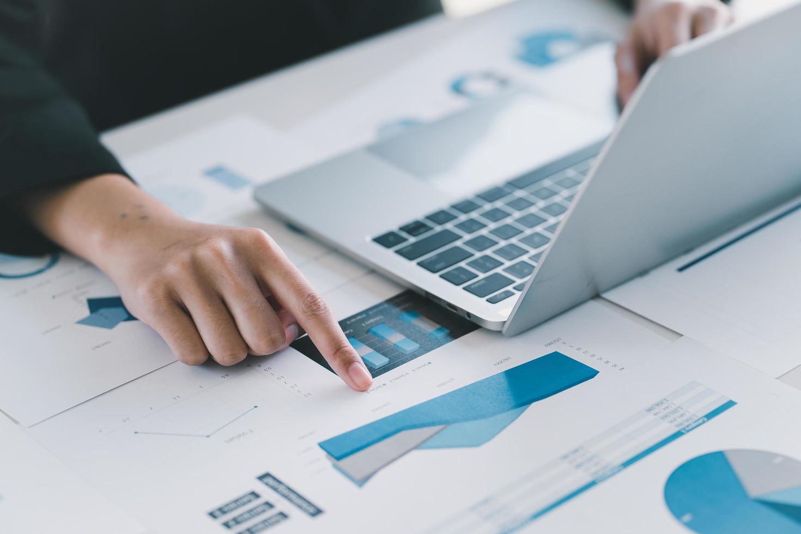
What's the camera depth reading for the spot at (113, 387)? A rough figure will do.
603 mm
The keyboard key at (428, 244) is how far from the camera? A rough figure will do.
669 mm
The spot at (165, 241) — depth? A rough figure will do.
647 mm
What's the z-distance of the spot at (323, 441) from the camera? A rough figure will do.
561 mm
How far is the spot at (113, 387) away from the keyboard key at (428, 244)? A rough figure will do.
169 mm
